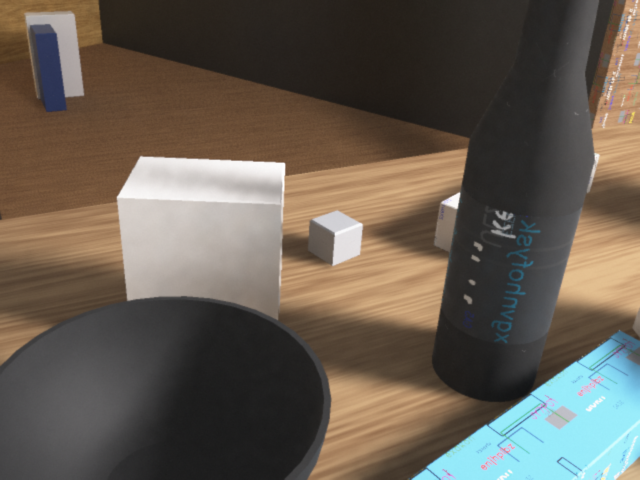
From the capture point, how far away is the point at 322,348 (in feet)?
1.336

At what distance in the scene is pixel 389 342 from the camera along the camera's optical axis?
41.6 cm

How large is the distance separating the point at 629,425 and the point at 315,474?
14.7 cm

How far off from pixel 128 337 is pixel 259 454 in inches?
3.43

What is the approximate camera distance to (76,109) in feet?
10.951

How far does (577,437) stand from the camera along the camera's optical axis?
0.304 m

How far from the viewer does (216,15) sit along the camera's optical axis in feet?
12.682

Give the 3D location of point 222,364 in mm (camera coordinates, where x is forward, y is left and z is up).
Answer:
(344, 49, -63)

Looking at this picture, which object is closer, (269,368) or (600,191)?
(269,368)

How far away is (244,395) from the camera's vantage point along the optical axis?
33.8 cm

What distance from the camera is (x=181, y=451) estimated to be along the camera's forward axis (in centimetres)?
32.6

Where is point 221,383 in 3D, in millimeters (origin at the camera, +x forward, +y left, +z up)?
(344, 50, -73)

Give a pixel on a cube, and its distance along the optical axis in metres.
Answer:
[334, 237], 0.477 metres

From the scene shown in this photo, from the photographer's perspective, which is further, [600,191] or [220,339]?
[600,191]

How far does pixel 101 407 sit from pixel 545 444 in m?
0.208

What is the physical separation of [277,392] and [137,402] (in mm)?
72

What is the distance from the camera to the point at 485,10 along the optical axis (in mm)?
3009
